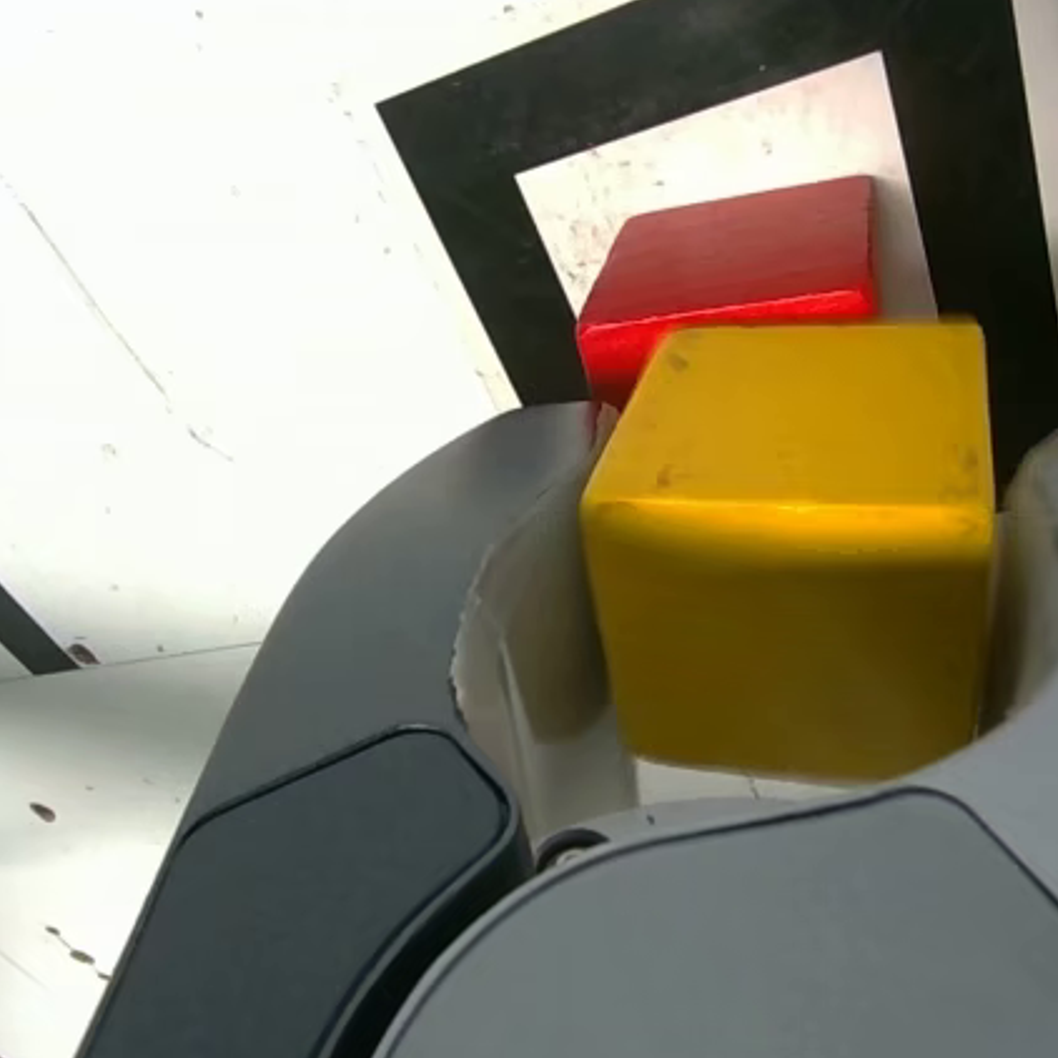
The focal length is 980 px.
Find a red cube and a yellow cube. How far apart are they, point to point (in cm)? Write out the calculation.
Red cube: at (775, 254), depth ≈ 13.7 cm
Yellow cube: at (793, 492), depth ≈ 9.5 cm
Difference across the image ≈ 3.4 cm
Depth difference = 13.7 − 9.5 = 4.2 cm
Distance = √(difference across the image² + depth difference²) = √(3.4² + 4.2²) = 5.4 cm
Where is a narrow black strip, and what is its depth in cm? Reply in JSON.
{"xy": [6, 615], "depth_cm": 27.4}
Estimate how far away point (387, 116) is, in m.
0.16
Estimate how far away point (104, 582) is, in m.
0.26
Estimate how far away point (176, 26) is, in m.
0.16
